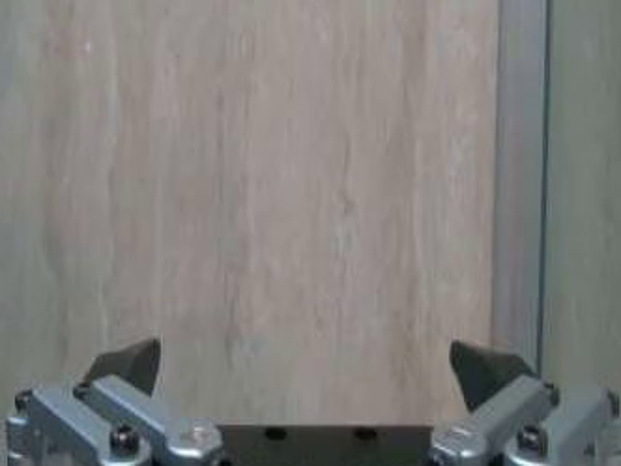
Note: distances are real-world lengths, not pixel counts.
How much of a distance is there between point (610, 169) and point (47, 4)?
0.55m

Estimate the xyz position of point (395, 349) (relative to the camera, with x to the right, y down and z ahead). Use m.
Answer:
(0.084, 0.086, 0.628)

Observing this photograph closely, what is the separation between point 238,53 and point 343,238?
0.556ft

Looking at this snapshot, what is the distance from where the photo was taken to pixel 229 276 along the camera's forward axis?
1.953 feet

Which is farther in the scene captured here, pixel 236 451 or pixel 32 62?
pixel 32 62

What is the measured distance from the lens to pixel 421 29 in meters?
0.60

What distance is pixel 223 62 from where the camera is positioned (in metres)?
0.57

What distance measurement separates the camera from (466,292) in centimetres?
63.3

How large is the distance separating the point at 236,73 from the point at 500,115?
26.4cm

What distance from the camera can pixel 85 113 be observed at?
1.837 ft

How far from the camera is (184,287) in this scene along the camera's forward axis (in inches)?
23.24

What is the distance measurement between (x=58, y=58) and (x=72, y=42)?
0.056 ft

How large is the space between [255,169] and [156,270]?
0.12 metres

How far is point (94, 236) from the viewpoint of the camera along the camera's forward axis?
573 mm

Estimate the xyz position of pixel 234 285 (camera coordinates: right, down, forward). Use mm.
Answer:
(-75, 38, 597)

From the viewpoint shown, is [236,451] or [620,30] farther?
[620,30]

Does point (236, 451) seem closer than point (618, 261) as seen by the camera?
Yes

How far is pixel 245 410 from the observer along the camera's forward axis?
613 mm

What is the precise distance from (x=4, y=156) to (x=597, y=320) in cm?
58.0

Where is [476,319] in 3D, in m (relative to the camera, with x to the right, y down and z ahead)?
(0.166, 0.064, 0.638)

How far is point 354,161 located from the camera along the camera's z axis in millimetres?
601
